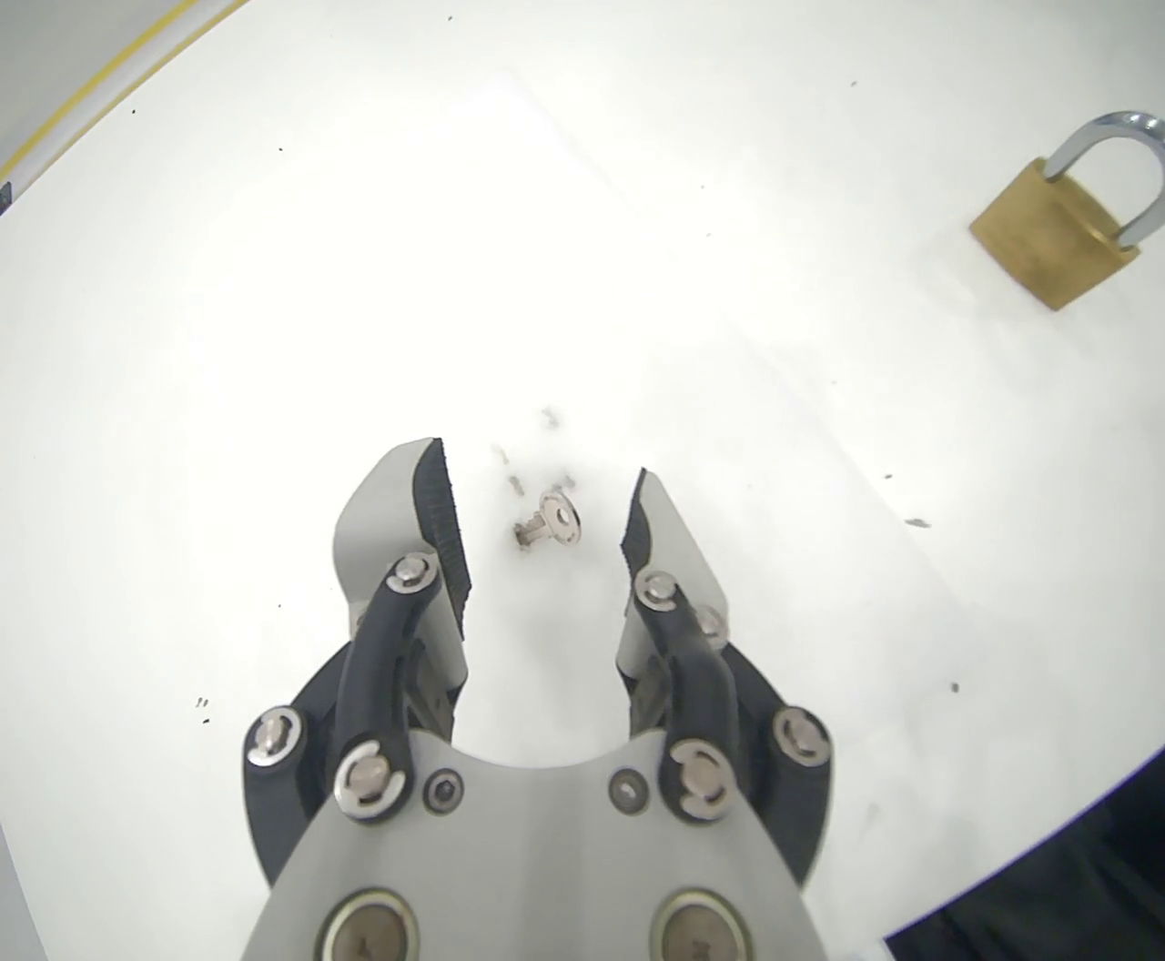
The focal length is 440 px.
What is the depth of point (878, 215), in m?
0.161
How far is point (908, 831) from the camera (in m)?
0.125
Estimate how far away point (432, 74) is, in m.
0.215
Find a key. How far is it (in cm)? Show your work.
Pixel: (549, 522)
Edge pixels: (543, 493), (548, 539)
Apparent span = sqrt((548 - 543)^2 + (539 - 493)^2) = 46 px
Real span: about 1.7 cm
Depth = focal length * real span / apparent span = 440 * 1.7 / 46 = 16.3 cm
